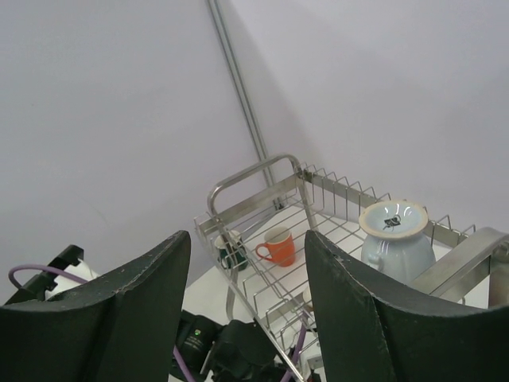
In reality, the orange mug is 3.9 inches wide.
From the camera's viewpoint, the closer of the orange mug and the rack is the rack.
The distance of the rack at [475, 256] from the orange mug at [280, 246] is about 25.2 inches.
